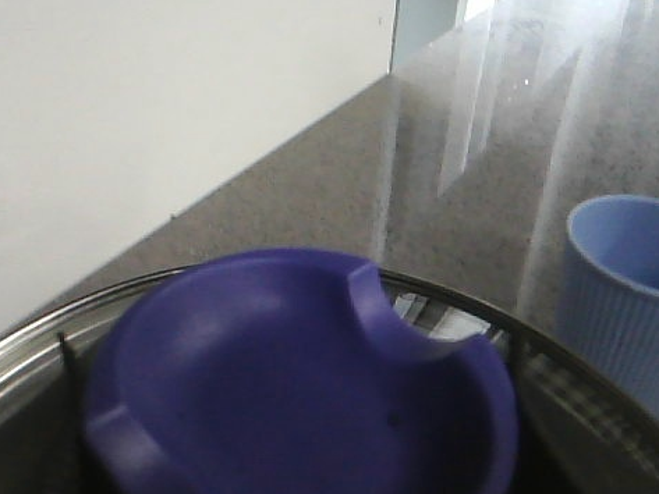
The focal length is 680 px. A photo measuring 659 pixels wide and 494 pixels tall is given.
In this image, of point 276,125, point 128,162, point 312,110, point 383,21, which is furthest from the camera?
point 383,21

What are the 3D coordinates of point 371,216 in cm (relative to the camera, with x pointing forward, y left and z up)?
(53.3, -3.2, 2.4)

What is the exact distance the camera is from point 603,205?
1.223ft

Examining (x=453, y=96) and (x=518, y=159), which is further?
(x=453, y=96)

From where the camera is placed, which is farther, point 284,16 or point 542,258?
point 284,16

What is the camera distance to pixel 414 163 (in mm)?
605

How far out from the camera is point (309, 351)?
11.6 centimetres

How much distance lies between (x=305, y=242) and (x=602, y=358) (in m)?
0.22

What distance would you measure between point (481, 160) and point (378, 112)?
0.12 meters

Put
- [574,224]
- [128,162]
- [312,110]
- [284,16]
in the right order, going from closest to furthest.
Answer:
[574,224] < [128,162] < [284,16] < [312,110]

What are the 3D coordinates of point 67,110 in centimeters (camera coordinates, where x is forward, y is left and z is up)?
(38.5, 15.1, 7.8)

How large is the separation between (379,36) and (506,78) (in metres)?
0.16

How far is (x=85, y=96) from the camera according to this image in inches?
15.48

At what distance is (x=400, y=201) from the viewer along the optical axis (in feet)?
1.82

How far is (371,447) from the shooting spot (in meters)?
0.11

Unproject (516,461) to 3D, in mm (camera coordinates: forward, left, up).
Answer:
(103, -27, -30)

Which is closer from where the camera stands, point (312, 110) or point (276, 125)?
point (276, 125)

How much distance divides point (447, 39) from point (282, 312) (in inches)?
31.89

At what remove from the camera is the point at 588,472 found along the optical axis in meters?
0.09

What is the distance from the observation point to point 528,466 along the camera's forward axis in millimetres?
104

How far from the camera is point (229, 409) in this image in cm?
10.9

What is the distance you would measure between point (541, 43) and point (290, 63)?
1.398 feet

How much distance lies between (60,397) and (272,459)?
0.03 meters
